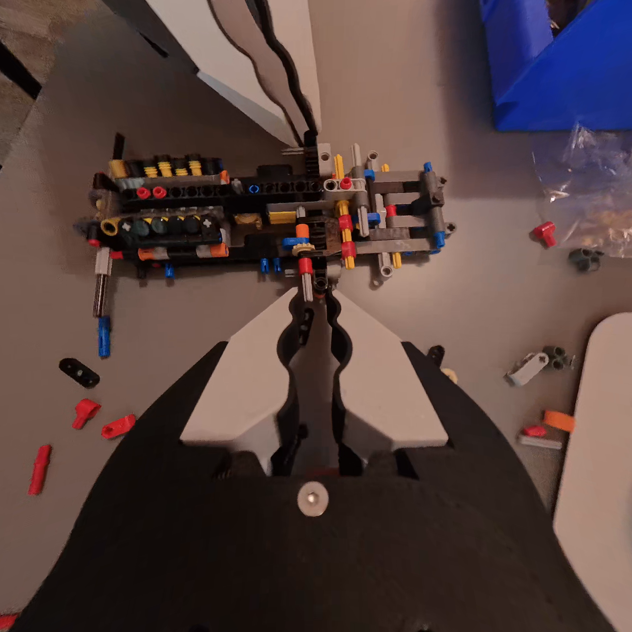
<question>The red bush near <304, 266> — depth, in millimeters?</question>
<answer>139</answer>
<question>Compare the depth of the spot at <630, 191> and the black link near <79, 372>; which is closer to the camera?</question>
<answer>black link near <79, 372></answer>
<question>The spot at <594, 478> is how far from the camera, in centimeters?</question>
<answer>15.0</answer>
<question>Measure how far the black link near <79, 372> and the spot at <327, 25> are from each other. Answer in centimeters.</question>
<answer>28.8</answer>
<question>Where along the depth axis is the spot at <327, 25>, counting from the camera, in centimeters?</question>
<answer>19.5</answer>
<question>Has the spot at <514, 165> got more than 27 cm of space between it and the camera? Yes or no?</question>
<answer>No.</answer>
